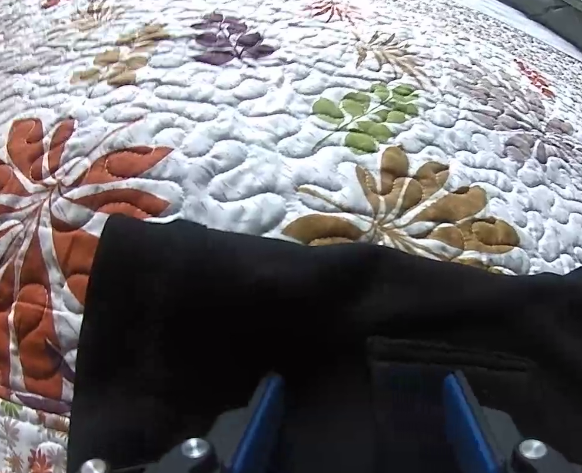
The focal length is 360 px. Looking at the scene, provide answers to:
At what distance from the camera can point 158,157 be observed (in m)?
0.17

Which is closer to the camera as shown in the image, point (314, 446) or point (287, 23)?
point (314, 446)

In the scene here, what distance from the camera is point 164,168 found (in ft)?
0.56

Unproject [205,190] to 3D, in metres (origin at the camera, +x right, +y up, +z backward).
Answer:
(-0.042, 0.023, -0.171)

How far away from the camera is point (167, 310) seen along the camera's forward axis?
0.352 ft

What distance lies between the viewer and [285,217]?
173 millimetres

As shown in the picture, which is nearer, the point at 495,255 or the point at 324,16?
the point at 495,255

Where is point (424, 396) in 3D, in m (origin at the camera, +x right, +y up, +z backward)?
(0.046, -0.056, -0.112)

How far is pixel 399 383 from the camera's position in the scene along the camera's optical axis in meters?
0.11

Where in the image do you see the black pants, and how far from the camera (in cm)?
(303, 307), 11.7 cm

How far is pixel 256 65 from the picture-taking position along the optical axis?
9.42 inches

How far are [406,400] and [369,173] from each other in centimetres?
13.0

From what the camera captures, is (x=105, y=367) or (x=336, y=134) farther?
(x=336, y=134)

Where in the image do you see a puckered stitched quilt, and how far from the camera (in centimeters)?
(244, 101), 21.4 centimeters

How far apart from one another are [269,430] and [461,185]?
191 mm

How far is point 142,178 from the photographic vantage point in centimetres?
16.6

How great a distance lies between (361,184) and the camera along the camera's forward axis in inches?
7.66

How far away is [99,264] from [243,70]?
17.8 cm

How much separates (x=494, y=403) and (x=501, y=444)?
2.72 inches
